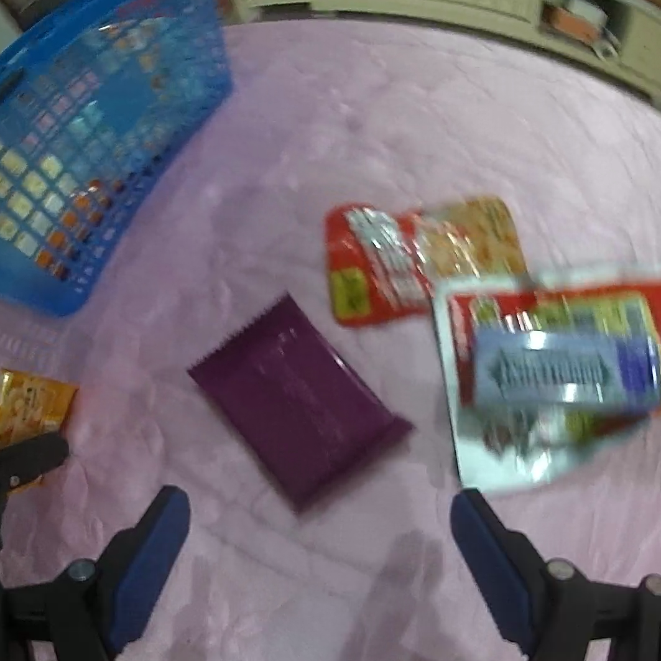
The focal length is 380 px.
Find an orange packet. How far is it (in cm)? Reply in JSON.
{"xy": [385, 262], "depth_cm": 15.5}
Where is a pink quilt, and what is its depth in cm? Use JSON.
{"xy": [333, 640], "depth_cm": 12.2}
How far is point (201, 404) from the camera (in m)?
0.152
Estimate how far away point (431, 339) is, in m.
0.145
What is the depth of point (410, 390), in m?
0.141
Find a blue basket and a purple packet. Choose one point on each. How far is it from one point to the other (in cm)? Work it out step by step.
Blue basket: at (22, 188), depth: about 10.6 cm
Purple packet: at (298, 405), depth: about 14.2 cm
Offset across the image: about 14.7 cm
Depth offset = 14.2 - 10.6 = 3.6 cm
Total distance = sqrt(offset across the image^2 + depth offset^2) = sqrt(14.7^2 + 3.6^2) = 15.1 cm
